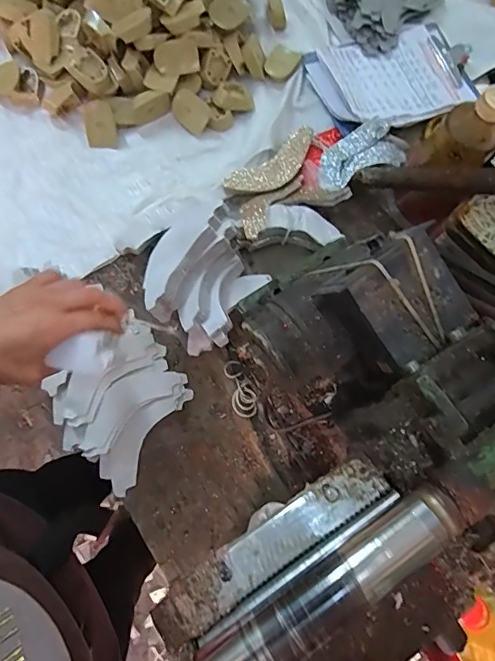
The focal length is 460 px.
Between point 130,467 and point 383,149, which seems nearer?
point 130,467

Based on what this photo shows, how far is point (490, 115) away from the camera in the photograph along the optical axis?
1.506 ft

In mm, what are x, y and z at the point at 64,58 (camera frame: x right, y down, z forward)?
(-240, -356, 591)

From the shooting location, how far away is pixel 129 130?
0.628 meters

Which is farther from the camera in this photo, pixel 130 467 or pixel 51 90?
pixel 51 90

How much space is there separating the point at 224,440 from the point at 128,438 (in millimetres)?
110

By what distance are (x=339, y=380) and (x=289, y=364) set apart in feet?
0.345

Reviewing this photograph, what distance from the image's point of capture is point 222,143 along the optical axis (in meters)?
0.632

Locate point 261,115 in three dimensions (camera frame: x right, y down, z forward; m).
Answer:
(0.019, -0.296, 0.633)

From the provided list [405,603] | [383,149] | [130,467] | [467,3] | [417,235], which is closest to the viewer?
[405,603]

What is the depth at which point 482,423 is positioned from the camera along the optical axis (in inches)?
12.55

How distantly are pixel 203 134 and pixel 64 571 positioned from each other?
0.540 m

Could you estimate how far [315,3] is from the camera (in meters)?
0.673

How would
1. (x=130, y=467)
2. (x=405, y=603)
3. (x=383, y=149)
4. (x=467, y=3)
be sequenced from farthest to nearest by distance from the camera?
(x=467, y=3), (x=383, y=149), (x=130, y=467), (x=405, y=603)

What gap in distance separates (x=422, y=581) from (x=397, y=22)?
72.7 cm

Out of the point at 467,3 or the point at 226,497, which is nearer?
the point at 226,497

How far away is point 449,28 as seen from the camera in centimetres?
69.1

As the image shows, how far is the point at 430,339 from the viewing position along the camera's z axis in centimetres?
37.0

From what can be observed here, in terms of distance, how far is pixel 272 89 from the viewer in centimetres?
64.9

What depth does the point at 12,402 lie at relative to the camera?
1.181 m

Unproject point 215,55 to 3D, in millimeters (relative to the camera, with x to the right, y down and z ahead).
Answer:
(-45, -374, 621)

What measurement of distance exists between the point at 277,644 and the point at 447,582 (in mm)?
127

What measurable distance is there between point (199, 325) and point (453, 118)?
1.142ft
